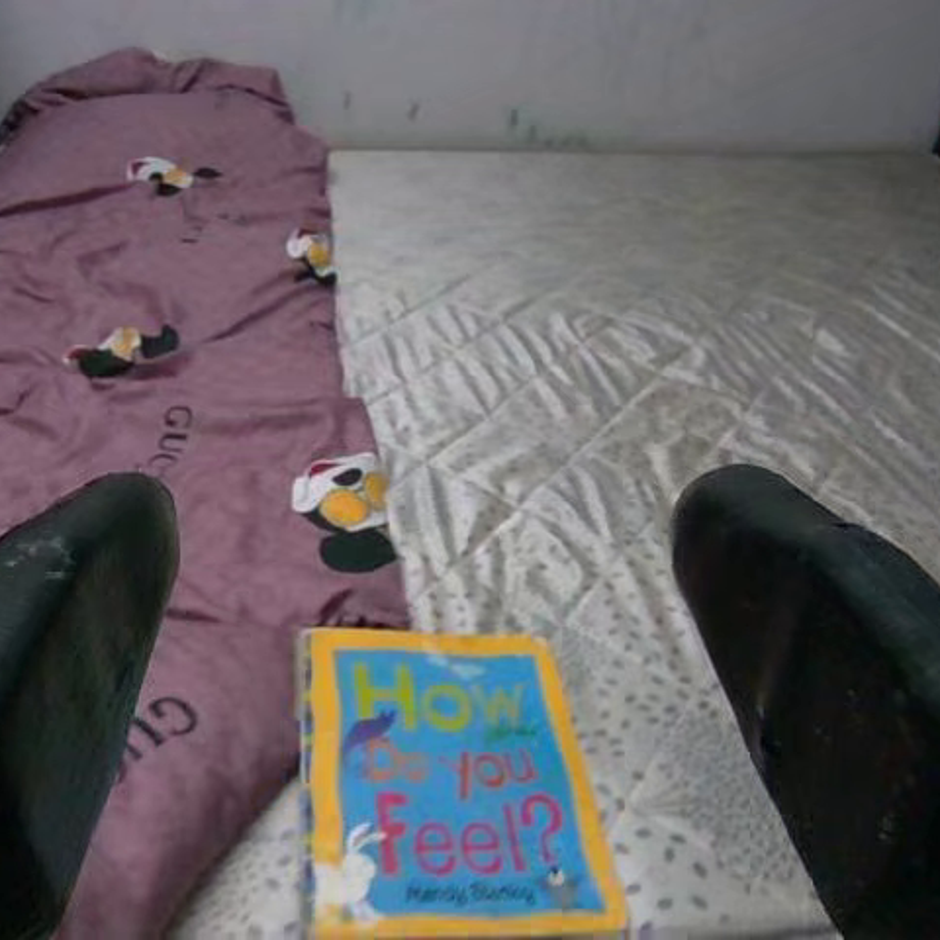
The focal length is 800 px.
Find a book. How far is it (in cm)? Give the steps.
Location: (449, 803)
Edge pixels: (305, 783), (587, 780)
Size in pixels = √((587 - 305)² + (783 - 780)²) = 282 px
Real size ≈ 15.6 cm
Distance from the camera = focal length · real size / size in pixels = 800 · 15.6 / 282 = 44.3 cm
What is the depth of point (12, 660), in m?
0.062
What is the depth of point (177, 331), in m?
0.777
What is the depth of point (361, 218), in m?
1.110
